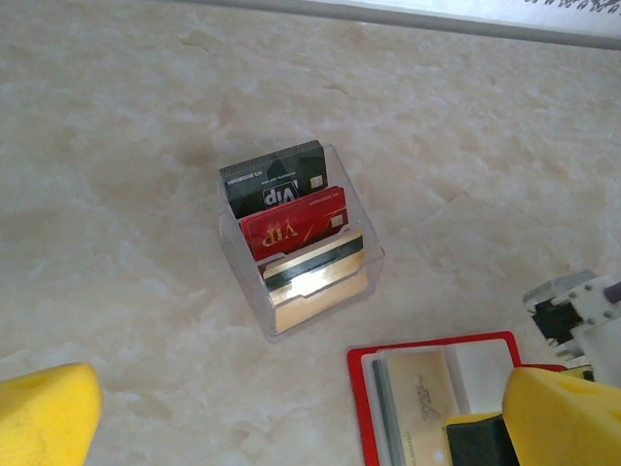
Operator: Give the depth of the red card at pixel (293, 227) relative to the camera. Use metres. Answer in a sentence.
Robot: The distance between the lens and the red card at pixel (293, 227) is 0.309 m.
Operator: In this image, which is closer: point (221, 31) or the dark card at pixel (275, 179)? Answer in a sentence.
Robot: Measured from the camera, the closer of point (221, 31) and the dark card at pixel (275, 179) is the dark card at pixel (275, 179).
Operator: For this image, is point (174, 96) less than 0.8 m away from the camera?
Robot: yep
Operator: Does point (603, 50) or point (271, 297) sit farther from the camera? Answer in a sentence.
Robot: Checking point (603, 50) against point (271, 297), the farther from the camera turns out to be point (603, 50).
Operator: Based on this photo, what's the distance between the red card at pixel (293, 227) and the dark card at pixel (275, 179), in metres? Answer in a sentence.
Robot: distance from the red card at pixel (293, 227) to the dark card at pixel (275, 179) is roughly 0.039 m
Operator: From the camera's viewpoint, is point (579, 180) closer in than point (206, 62)?
Robot: nope
Operator: Taking depth into account, what's the distance between point (579, 180) and point (271, 297), in metres? Answer in a sentence.
Robot: The actual distance between point (579, 180) and point (271, 297) is close to 0.420 m.
